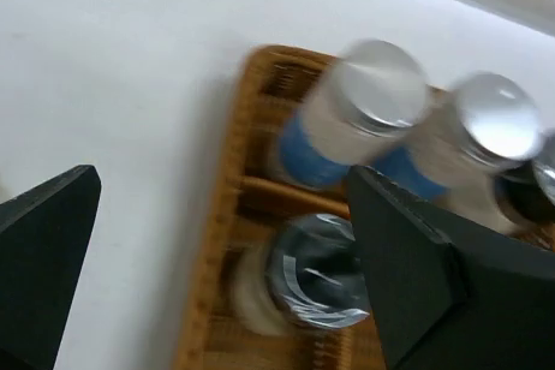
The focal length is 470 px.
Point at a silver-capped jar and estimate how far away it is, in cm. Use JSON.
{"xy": [369, 99], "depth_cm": 25.9}
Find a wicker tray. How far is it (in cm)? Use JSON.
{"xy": [227, 366], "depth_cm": 32.1}
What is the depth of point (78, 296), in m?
0.324
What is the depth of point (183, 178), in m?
0.378
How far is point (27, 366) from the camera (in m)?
0.101
